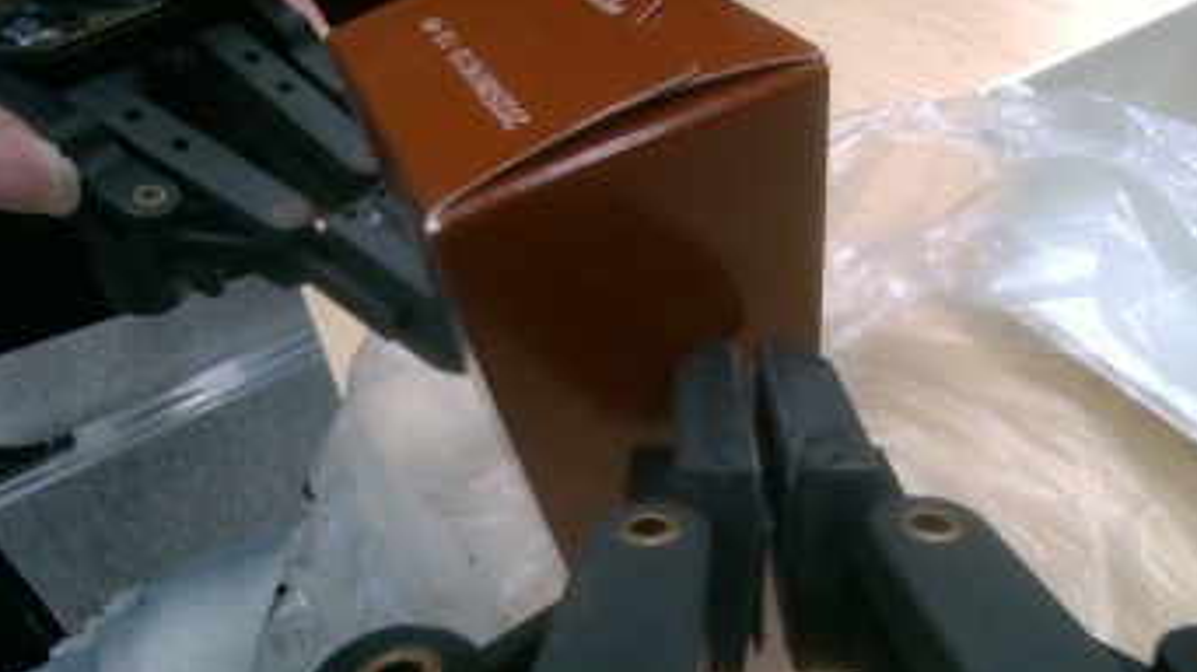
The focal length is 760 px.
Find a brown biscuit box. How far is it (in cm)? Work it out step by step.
Location: (593, 110)
Edge pixels: (449, 293), (824, 121)
Size in pixels = √((824 - 449)² + (293 - 121)²) = 413 px
Real size ≈ 4.2 cm
Distance from the camera = focal length · real size / size in pixels = 760 · 4.2 / 413 = 7.7 cm
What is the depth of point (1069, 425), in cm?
26.2
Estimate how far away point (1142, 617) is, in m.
0.217
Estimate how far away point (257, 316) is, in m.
1.395
